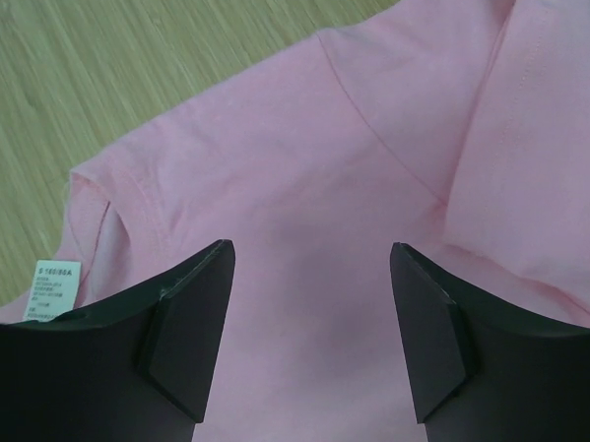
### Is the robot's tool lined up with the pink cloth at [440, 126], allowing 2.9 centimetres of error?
nope

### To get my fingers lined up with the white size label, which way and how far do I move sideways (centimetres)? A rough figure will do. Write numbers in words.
left by fourteen centimetres

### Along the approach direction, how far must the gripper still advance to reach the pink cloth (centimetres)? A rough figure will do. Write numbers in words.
seven centimetres

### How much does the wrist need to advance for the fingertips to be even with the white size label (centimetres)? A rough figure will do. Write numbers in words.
two centimetres

